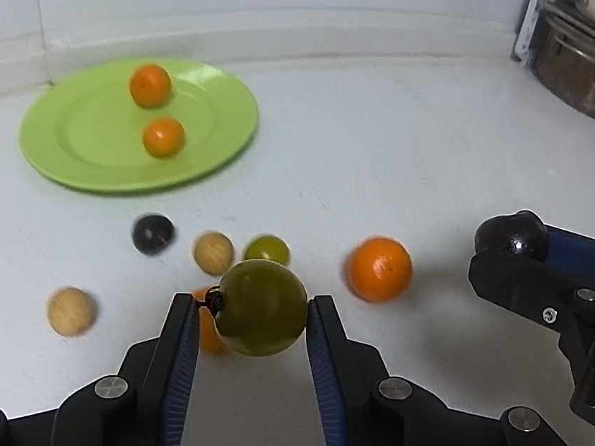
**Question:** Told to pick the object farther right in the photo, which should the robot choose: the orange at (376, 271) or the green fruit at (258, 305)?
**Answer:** the orange

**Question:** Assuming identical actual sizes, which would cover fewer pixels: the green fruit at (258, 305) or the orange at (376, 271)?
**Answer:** the orange

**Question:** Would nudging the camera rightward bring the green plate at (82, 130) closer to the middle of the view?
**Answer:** no

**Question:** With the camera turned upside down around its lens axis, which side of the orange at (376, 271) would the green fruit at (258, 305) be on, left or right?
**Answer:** right

